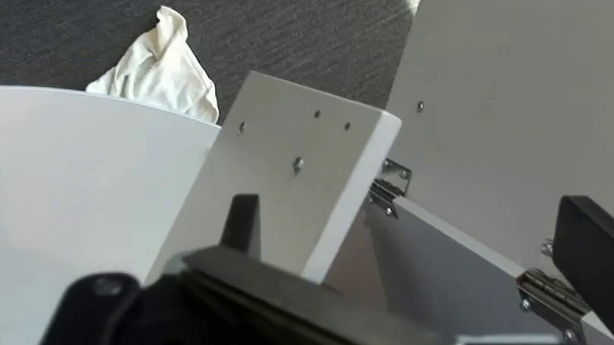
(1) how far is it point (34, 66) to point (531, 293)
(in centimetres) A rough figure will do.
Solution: Approx. 112cm
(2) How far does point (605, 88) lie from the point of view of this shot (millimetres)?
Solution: Approx. 305mm
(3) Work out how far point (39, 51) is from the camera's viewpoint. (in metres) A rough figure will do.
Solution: Approx. 1.14m
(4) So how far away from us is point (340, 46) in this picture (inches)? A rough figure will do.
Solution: Approx. 54in
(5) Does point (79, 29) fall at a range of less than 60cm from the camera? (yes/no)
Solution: No
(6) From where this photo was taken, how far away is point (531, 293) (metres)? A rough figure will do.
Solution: Approx. 0.32m
